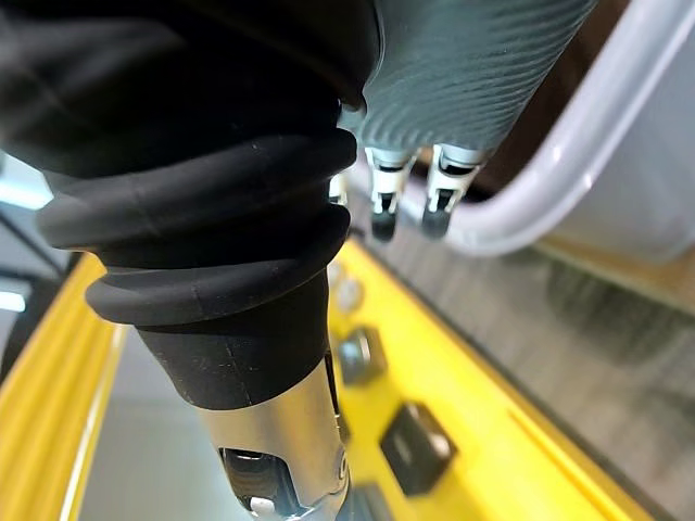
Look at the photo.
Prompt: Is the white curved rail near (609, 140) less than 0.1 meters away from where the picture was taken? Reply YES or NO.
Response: NO

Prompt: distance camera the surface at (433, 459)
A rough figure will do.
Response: about 0.50 meters

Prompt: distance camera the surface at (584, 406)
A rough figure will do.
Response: about 0.52 meters

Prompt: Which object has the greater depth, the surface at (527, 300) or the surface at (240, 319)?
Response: the surface at (527, 300)

